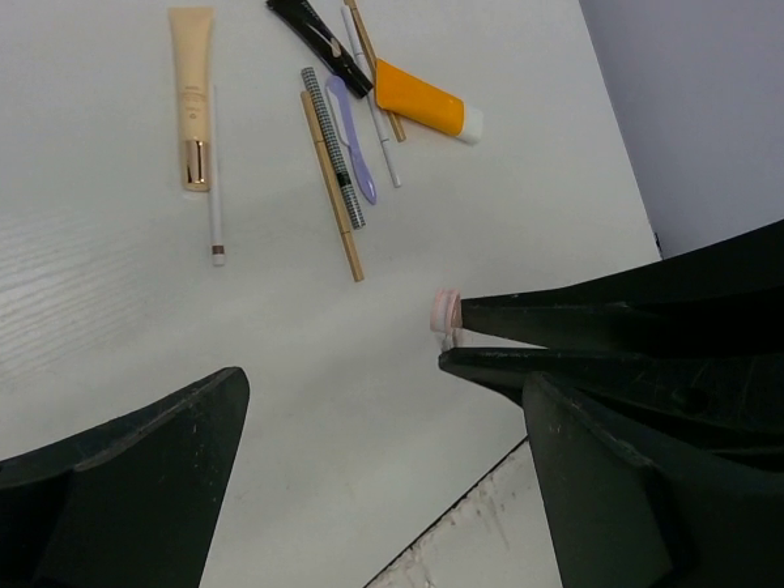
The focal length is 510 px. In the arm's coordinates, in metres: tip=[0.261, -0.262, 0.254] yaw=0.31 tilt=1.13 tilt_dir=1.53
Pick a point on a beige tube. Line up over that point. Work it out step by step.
Beige tube: pixel (190, 22)
Going straight down, the gripper lands at: (189, 384)
Error right in the image ~ -0.021 m
Error up in the image ~ 0.241 m
Image right, in the arm's axes = (cos(yaw), sin(yaw)) = (cos(0.31), sin(0.31)) = (0.952, 0.305)
Image up, in the arm's axes = (-sin(yaw), cos(yaw)) = (-0.305, 0.952)
Move = error right * image right + error up * image up = -0.021 * (0.952, 0.305) + 0.241 * (-0.305, 0.952) = (-0.093, 0.223) m
Goal = tip + move = (0.261, -0.262) + (-0.093, 0.223) = (0.168, -0.039) m
Distance to move = sqrt((-0.093)**2 + 0.223**2) = 0.242 m
Lined up before moving (within 0.02 m)? 0.242 >= 0.02, so no
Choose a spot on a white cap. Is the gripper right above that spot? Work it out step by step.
White cap: pixel (474, 118)
Going straight down, the gripper lands at: (189, 384)
Error right in the image ~ 0.233 m
Error up in the image ~ 0.251 m
Image right, in the arm's axes = (cos(yaw), sin(yaw)) = (cos(0.31), sin(0.31)) = (0.952, 0.305)
Image up, in the arm's axes = (-sin(yaw), cos(yaw)) = (-0.305, 0.952)
Move = error right * image right + error up * image up = 0.233 * (0.952, 0.305) + 0.251 * (-0.305, 0.952) = (0.145, 0.310) m
Goal = tip + move = (0.261, -0.262) + (0.145, 0.310) = (0.406, 0.048) m
Distance to move = sqrt(0.145**2 + 0.310**2) = 0.342 m
Lined up (within 0.02 m)? 0.342 >= 0.02, so no
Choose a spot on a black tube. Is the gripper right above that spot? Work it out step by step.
Black tube: pixel (299, 20)
Going straight down, the gripper lands at: (189, 384)
Error right in the image ~ 0.055 m
Error up in the image ~ 0.273 m
Image right, in the arm's axes = (cos(yaw), sin(yaw)) = (cos(0.31), sin(0.31)) = (0.952, 0.305)
Image up, in the arm's axes = (-sin(yaw), cos(yaw)) = (-0.305, 0.952)
Move = error right * image right + error up * image up = 0.055 * (0.952, 0.305) + 0.273 * (-0.305, 0.952) = (-0.031, 0.277) m
Goal = tip + move = (0.261, -0.262) + (-0.031, 0.277) = (0.230, 0.015) m
Distance to move = sqrt((-0.031)**2 + 0.277**2) = 0.279 m
Lined up (within 0.02 m)? 0.279 >= 0.02, so no
